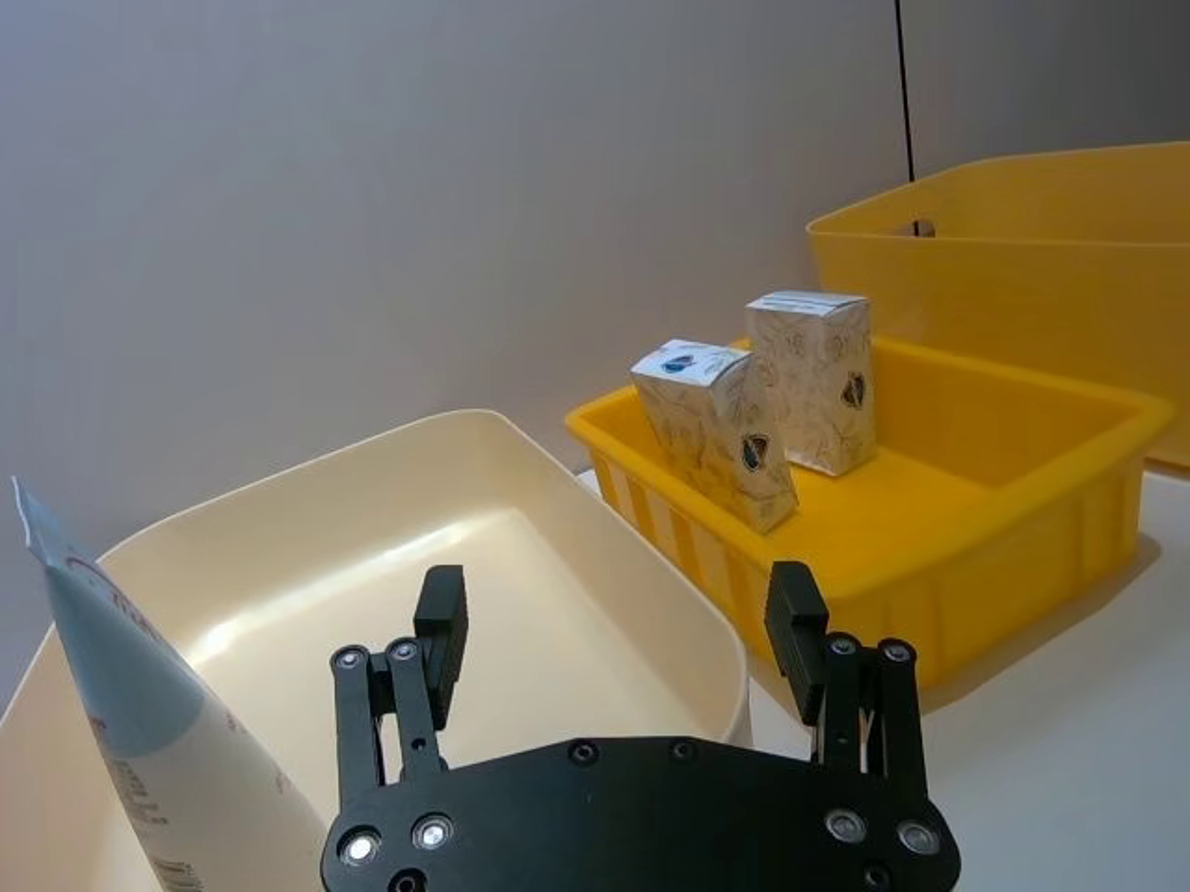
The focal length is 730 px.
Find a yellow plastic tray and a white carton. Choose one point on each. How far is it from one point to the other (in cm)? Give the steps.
Yellow plastic tray: pixel (1051, 268), depth ≈ 35.9 cm
White carton: pixel (700, 389), depth ≈ 34.9 cm
Difference in the image plane ≈ 18.7 cm
Depth difference = 35.9 - 34.9 = 1.0 cm
Total distance = √(difference in the image plane² + depth difference²) = √(18.7² + 1.0²) = 18.7 cm
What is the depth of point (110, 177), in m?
0.375
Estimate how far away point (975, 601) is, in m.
0.268
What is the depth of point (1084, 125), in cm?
62.3
